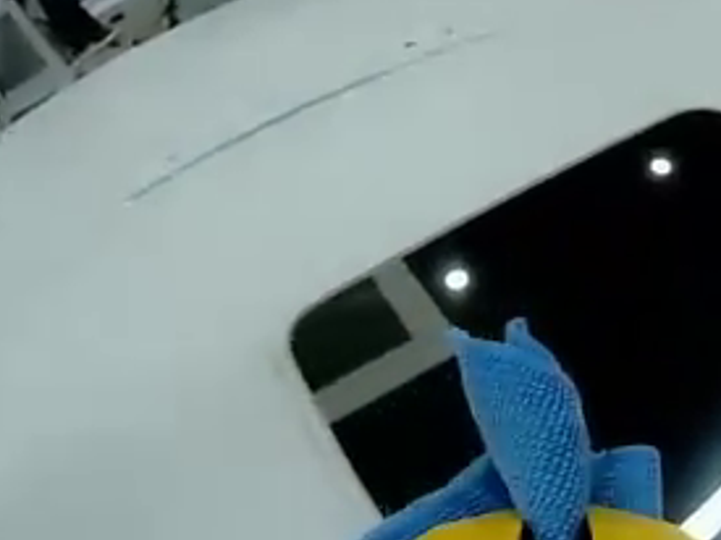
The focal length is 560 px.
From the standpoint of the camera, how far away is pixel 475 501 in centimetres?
11.1

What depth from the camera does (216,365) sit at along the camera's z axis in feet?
0.69

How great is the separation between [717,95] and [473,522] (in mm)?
271

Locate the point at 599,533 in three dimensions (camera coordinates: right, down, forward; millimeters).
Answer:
(39, 47, 83)

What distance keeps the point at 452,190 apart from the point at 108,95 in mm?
570

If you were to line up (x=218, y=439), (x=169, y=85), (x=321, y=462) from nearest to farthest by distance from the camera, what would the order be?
(x=321, y=462)
(x=218, y=439)
(x=169, y=85)

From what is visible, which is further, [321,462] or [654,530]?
[321,462]

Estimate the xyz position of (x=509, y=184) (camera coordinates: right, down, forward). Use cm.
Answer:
(6.5, -3.8, 23.6)

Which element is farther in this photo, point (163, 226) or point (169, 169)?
point (169, 169)

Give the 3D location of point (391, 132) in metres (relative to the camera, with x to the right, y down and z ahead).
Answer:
(0.015, -0.076, 0.304)

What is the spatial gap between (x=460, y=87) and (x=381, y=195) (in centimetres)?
11.3

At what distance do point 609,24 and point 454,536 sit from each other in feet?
1.27

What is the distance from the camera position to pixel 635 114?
0.25 meters

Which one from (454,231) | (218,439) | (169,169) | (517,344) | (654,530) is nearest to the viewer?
(654,530)

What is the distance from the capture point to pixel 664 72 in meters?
0.28

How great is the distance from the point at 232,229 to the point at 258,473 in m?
0.14

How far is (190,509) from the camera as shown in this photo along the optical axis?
0.548 feet

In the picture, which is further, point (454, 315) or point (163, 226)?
point (163, 226)

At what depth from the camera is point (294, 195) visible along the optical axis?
0.938 feet

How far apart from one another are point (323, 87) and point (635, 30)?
23.0cm

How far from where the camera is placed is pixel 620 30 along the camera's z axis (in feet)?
1.12

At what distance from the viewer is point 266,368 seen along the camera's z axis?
201 mm

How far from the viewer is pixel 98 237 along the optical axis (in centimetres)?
33.5
